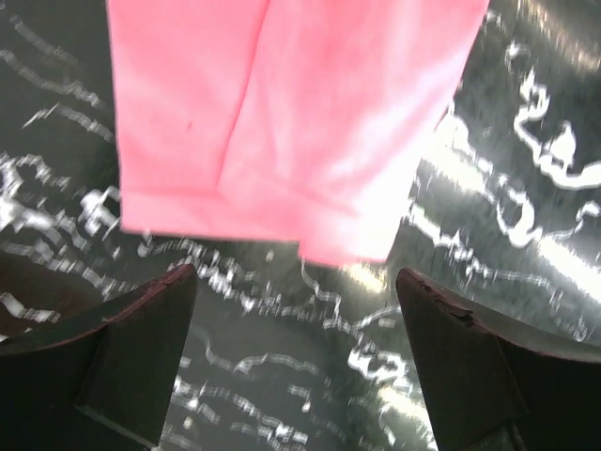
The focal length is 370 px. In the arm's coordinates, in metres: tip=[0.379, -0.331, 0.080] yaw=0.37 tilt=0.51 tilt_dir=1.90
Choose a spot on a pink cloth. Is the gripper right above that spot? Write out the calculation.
Pink cloth: at (276, 119)
Spot straight below the gripper: (296, 234)
Offset right in the picture ≈ -0.010 m
Offset up in the picture ≈ 0.058 m
Picture right, in the arm's axes = (cos(yaw), sin(yaw)) = (cos(0.37), sin(0.37)) = (0.932, 0.362)
Picture up, in the arm's axes = (-sin(yaw), cos(yaw)) = (-0.362, 0.932)
Move = offset right × picture right + offset up × picture up = -0.010 × (0.932, 0.362) + 0.058 × (-0.362, 0.932) = (-0.030, 0.050) m
Goal = tip + move = (0.379, -0.331) + (-0.030, 0.050) = (0.349, -0.281) m
Distance to move = √((-0.030)² + 0.050²) = 0.058 m
Lined up (within 0.02 m)? 0.058 ≥ 0.02, so no
